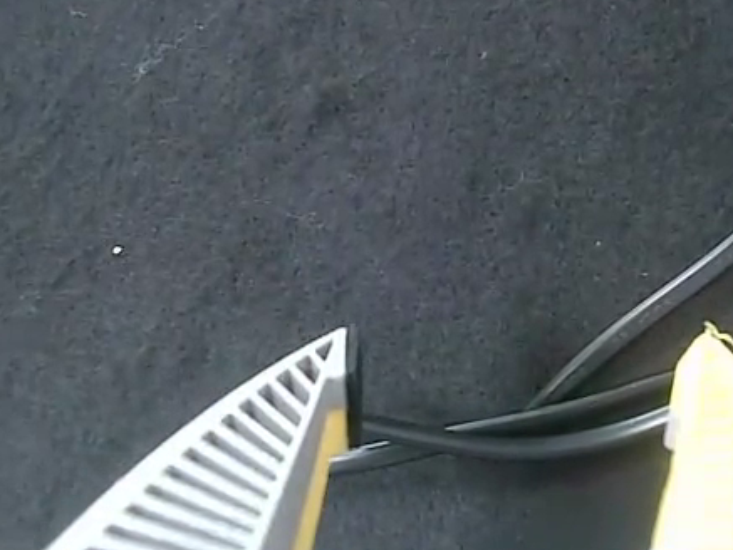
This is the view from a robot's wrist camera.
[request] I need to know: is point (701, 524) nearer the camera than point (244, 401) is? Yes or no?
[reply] Yes
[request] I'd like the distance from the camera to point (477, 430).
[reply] 166 millimeters
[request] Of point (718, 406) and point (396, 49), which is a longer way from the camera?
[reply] Point (396, 49)
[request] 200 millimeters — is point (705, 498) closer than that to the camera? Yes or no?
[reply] Yes
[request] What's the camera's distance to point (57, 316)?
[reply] 196 millimeters
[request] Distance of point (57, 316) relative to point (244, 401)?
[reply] 106 millimeters
